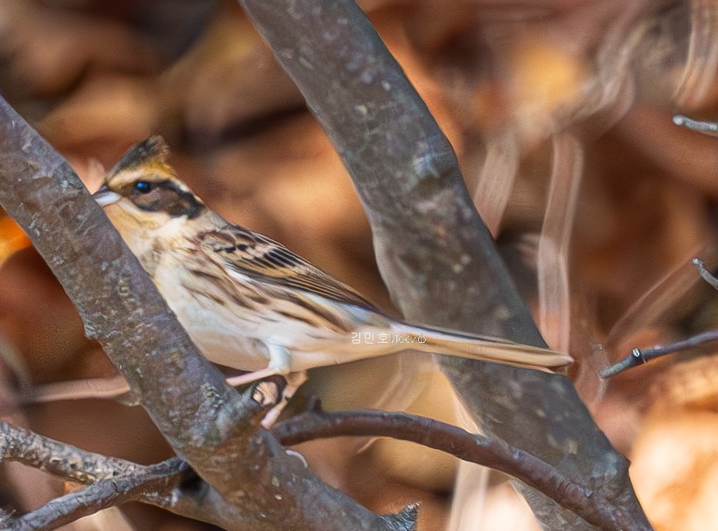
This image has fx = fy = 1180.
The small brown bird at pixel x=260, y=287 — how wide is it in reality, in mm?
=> Something like 41 millimetres.
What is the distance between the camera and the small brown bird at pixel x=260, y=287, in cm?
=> 36.4 centimetres or so.
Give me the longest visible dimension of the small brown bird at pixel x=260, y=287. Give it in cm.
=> I'd say 15.5 centimetres.
